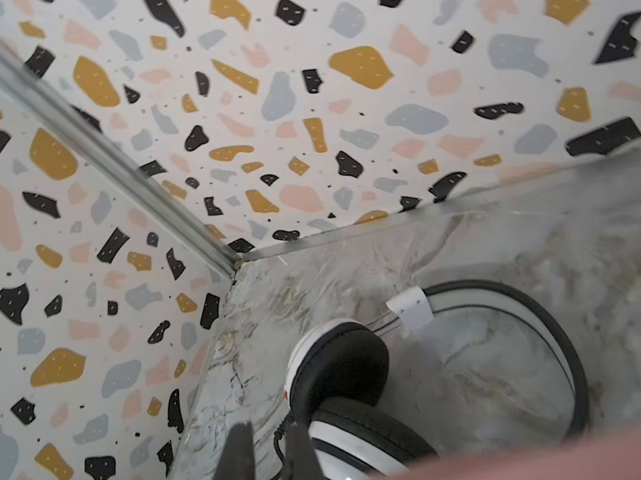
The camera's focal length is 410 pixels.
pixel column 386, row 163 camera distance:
19.8 inches
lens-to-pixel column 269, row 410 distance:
18.7 inches
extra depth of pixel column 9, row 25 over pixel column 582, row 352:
3.3 inches
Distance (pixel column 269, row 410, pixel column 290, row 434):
16.2 inches
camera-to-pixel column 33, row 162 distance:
19.2 inches
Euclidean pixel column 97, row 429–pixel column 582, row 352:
20.7 inches
